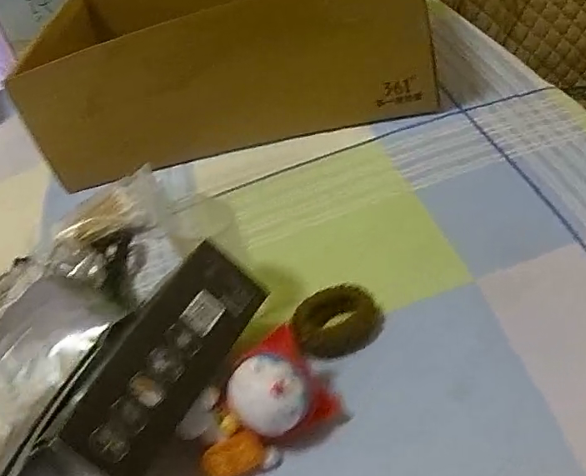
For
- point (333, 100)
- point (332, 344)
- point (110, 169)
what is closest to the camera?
point (332, 344)

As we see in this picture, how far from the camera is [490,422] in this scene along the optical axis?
28.7cm

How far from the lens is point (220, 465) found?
0.289m

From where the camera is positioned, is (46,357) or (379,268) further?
(379,268)

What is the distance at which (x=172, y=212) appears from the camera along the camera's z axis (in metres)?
0.487

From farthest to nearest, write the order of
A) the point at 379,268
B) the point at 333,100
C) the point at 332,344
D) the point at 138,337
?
1. the point at 333,100
2. the point at 379,268
3. the point at 332,344
4. the point at 138,337

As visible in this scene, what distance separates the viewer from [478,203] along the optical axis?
1.341ft

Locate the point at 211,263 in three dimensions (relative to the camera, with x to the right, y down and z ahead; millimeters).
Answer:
(-41, 12, 313)

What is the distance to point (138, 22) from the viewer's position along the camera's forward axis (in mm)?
651

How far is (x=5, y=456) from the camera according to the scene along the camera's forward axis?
0.965 ft

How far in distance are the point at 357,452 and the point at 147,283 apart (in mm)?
209

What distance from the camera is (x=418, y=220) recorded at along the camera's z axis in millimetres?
411

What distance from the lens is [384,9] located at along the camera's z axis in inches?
17.12

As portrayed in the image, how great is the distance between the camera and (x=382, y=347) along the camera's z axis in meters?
0.340

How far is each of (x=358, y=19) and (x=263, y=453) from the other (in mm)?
312

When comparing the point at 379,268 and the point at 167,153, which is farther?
the point at 167,153

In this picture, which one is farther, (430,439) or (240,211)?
(240,211)

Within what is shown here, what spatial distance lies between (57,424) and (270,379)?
0.104m

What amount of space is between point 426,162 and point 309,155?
0.095m

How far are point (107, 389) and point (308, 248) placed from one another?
7.39 inches

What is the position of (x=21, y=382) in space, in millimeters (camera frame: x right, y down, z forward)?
(-148, 72, 307)

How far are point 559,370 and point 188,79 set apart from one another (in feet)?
1.121

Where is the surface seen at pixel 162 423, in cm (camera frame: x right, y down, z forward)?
(-6.0, 8.3, 27.1)
